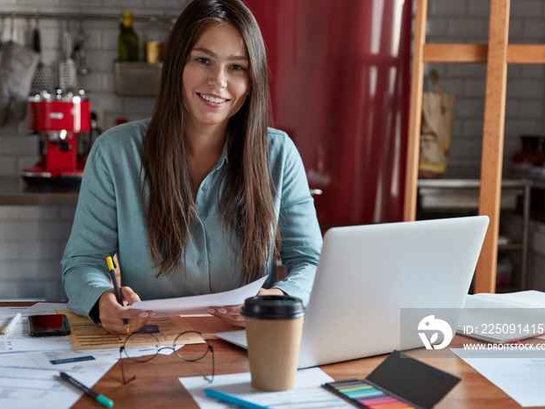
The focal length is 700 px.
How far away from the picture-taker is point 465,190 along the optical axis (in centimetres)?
345

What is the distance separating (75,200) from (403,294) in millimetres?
2001

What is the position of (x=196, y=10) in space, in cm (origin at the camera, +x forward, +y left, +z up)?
(164, 18, 45)

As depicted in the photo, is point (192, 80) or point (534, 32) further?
point (534, 32)

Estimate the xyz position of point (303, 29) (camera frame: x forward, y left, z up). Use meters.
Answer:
(2.81, -0.12, 0.70)

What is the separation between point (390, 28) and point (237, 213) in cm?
148

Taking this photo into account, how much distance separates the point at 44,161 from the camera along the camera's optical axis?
333cm

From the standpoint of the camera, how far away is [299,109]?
112 inches

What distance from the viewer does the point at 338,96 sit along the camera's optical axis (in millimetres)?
2854

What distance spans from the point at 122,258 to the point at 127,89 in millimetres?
2055

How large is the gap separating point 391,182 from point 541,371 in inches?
69.6

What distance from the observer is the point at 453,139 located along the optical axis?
3.97 metres

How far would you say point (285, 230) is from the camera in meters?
1.79

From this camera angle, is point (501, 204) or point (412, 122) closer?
point (412, 122)

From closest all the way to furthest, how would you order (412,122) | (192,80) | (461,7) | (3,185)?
1. (192,80)
2. (412,122)
3. (3,185)
4. (461,7)

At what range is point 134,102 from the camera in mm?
3696

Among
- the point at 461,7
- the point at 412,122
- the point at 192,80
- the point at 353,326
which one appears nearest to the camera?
the point at 353,326

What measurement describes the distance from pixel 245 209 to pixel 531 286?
96.1 inches

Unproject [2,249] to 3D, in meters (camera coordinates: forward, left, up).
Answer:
(3.70, 1.43, -0.24)

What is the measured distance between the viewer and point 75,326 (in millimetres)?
1387

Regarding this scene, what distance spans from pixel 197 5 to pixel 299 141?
4.15ft

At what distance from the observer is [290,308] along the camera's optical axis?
104 cm

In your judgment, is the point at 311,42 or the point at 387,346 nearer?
the point at 387,346
